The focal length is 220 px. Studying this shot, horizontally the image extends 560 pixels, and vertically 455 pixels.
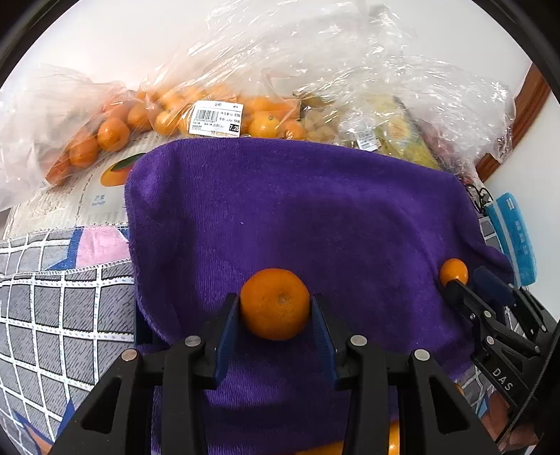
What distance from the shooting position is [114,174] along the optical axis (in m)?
0.17

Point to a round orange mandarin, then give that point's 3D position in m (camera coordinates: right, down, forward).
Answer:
(274, 303), at (-0.002, 0.037, 0.103)

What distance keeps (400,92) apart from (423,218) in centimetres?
15.3

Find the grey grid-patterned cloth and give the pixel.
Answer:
[62,310]

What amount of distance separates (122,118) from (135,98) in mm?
35

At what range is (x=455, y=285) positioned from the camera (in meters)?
0.14

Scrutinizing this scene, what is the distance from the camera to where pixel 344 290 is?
0.483 feet

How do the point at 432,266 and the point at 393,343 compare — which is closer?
the point at 393,343

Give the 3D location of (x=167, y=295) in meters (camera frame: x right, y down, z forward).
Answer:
(-0.063, 0.037, 0.106)

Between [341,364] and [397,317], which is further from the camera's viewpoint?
[397,317]

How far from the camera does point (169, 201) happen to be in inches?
5.26

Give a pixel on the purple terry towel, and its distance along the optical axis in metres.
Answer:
(297, 210), 0.174 metres

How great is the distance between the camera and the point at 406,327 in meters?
0.14

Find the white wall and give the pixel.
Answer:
(137, 37)

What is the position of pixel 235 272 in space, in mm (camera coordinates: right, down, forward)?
(-30, 29, 140)

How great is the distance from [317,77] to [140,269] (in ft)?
0.79

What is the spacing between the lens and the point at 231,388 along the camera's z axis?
0.10 metres

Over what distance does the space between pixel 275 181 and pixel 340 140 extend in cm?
8.7

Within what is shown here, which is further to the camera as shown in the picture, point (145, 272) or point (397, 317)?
point (397, 317)

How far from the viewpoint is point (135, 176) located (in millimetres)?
128

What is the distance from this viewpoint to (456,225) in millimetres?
206
